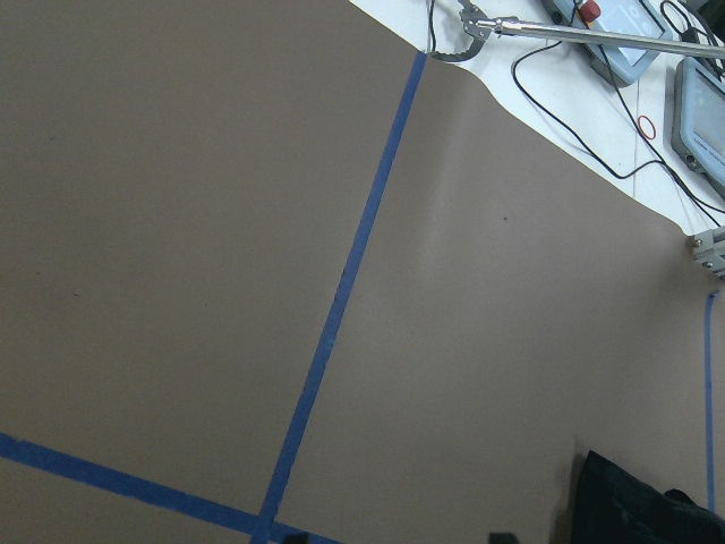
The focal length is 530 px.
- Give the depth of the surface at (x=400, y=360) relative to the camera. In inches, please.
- About 14.4 inches from the camera.
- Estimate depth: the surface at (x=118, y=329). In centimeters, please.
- The camera is 28.9 centimeters from the surface at (x=118, y=329).
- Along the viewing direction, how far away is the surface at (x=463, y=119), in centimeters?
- 46.9 centimeters.
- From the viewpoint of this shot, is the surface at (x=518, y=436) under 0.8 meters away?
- yes
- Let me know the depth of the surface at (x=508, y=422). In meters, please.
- 0.393 meters from the camera.
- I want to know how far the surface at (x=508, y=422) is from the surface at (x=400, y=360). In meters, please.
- Around 0.100 meters.
